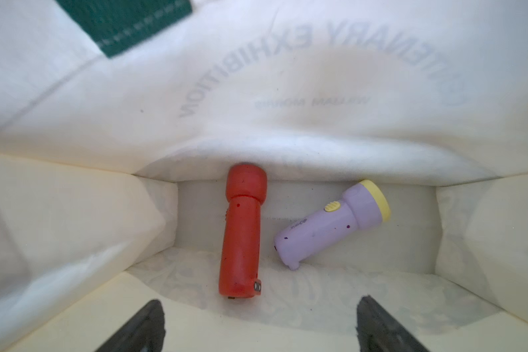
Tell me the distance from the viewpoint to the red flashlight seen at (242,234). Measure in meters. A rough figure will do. 0.21 m
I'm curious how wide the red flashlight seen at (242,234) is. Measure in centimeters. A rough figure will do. 4 cm
